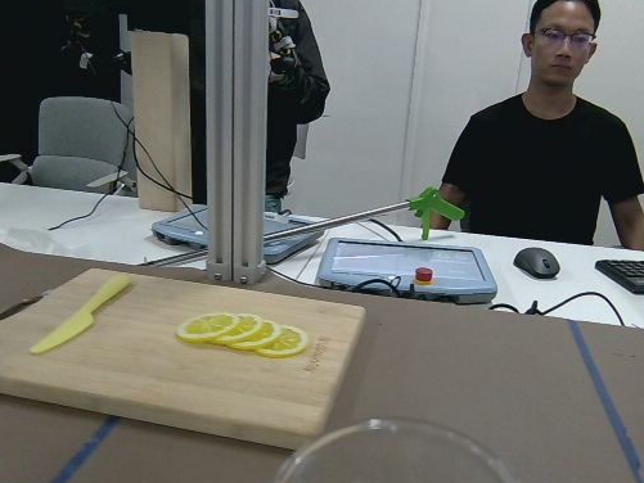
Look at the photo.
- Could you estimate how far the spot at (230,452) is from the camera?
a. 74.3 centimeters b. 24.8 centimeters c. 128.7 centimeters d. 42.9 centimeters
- d.
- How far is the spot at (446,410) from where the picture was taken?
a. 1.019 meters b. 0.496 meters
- b.
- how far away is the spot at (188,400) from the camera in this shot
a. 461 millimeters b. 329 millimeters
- a.
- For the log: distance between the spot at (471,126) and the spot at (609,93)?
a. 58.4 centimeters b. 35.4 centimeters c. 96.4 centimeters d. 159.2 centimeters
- c.
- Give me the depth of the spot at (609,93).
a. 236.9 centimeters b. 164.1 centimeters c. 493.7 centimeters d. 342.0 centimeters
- a.
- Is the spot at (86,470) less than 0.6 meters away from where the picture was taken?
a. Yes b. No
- a.
